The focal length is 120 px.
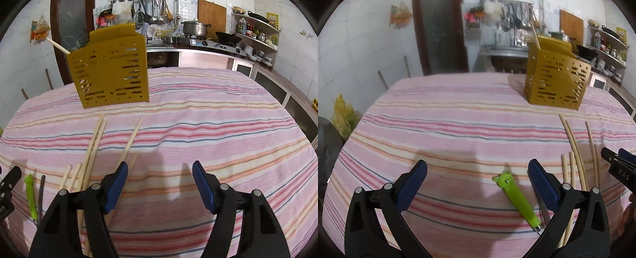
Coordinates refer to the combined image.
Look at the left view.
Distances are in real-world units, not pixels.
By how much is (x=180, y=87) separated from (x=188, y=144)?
0.16m

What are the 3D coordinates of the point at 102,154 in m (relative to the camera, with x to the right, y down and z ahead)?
(-0.078, 0.032, 0.153)

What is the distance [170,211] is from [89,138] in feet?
0.51

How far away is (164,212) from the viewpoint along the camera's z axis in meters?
0.10

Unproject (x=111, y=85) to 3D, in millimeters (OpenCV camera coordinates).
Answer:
(-90, -86, 209)

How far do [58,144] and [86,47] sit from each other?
177mm

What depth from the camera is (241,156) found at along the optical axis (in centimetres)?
14.4

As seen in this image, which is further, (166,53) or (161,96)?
(166,53)

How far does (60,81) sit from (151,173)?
6.378ft

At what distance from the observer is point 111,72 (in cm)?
19.1

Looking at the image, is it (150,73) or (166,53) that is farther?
(166,53)

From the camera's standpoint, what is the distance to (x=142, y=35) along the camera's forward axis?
15.2 centimetres

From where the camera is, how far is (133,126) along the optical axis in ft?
0.62

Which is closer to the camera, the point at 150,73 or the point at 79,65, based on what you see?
the point at 79,65

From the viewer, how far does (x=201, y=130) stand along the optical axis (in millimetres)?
178

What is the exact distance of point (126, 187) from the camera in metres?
0.12

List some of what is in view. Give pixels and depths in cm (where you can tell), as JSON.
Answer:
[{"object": "yellow perforated utensil holder", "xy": [113, 73], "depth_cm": 19.3}, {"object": "table", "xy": [219, 119], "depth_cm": 19.6}, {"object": "green frog-headed utensil", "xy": [31, 196]}, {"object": "steel pot", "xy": [195, 28], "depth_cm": 79.3}]

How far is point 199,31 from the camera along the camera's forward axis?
0.81m
